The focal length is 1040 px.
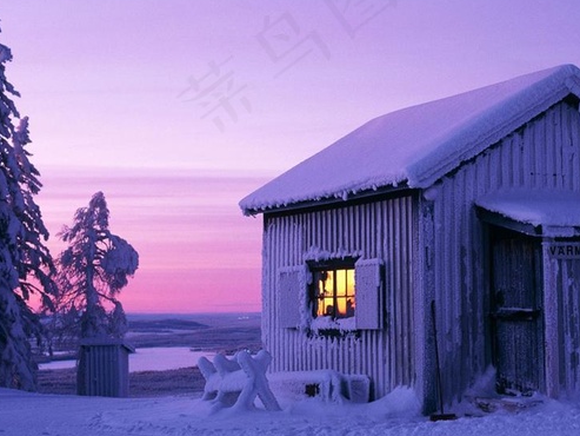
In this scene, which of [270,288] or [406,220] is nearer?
[406,220]

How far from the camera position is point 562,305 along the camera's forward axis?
586 inches

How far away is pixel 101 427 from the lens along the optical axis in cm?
1476

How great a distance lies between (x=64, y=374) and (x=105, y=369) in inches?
839

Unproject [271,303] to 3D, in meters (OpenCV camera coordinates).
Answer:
(-0.35, 1.60, 19.68)

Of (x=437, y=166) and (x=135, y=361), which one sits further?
(x=135, y=361)

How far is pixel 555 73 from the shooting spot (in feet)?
53.0

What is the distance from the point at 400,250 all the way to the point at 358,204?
141 centimetres

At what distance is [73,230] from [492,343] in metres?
21.3

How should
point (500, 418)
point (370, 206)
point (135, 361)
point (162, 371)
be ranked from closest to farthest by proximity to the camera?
point (500, 418) < point (370, 206) < point (162, 371) < point (135, 361)

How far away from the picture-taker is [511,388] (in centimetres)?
1550

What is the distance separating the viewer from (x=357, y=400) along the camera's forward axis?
54.7 feet

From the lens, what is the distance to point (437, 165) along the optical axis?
15.1 meters

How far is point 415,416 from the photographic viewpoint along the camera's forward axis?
15167mm

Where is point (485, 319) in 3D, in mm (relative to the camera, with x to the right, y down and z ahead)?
(2983, 1555, 15919)

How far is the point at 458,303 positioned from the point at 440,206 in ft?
4.86

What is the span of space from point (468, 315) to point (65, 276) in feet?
69.0

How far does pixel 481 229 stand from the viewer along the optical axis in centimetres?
1597

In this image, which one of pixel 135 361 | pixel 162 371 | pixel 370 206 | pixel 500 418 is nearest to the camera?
pixel 500 418

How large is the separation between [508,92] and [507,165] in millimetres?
1423

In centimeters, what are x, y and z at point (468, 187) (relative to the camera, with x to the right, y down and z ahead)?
(274, -46, 1591)

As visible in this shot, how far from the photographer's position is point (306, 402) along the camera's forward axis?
16244 mm

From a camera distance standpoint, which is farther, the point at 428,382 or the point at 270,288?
the point at 270,288
